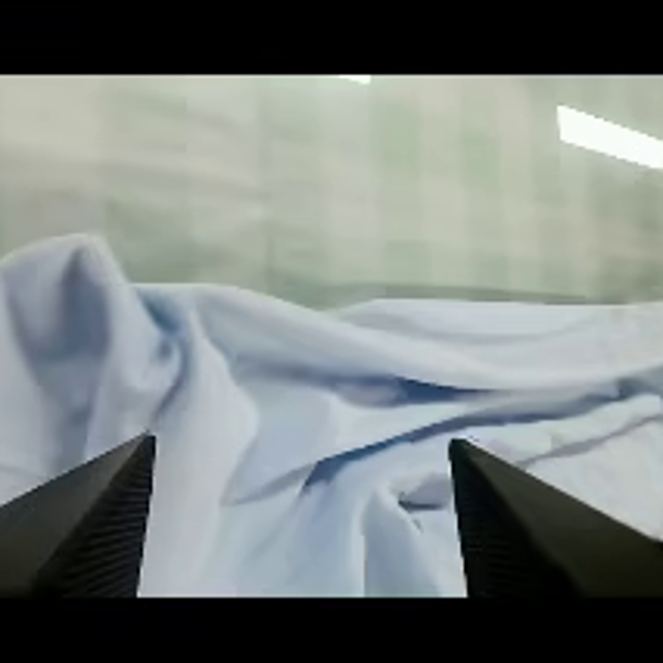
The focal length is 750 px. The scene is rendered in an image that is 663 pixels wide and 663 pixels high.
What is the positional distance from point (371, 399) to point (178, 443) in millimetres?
117

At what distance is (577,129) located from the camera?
56.0 cm

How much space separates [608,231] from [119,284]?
16.22 inches

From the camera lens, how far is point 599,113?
58.5 cm

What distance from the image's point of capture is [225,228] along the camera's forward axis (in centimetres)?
33.1

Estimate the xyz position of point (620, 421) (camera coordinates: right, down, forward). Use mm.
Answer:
(211, 66, 550)

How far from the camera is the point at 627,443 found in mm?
556

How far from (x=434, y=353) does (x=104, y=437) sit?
0.199 m

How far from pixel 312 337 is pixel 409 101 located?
16.0cm

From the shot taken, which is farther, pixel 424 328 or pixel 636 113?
pixel 636 113

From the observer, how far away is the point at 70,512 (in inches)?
3.46

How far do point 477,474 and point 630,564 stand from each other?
3.0cm

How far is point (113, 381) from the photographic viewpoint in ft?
0.946

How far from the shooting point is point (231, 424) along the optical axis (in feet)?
1.057

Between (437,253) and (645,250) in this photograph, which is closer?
(437,253)

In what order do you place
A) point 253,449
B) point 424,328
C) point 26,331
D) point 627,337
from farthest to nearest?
point 627,337 → point 424,328 → point 253,449 → point 26,331

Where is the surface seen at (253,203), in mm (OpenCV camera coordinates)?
(-36, -59, 344)

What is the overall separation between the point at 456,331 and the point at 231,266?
15.9 cm

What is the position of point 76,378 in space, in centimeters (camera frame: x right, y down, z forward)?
(-9.6, 1.8, 27.8)

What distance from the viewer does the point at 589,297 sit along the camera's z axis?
1.791 feet

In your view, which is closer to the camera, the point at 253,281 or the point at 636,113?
the point at 253,281

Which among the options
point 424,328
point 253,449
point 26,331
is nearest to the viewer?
point 26,331

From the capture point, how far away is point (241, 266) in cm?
33.5
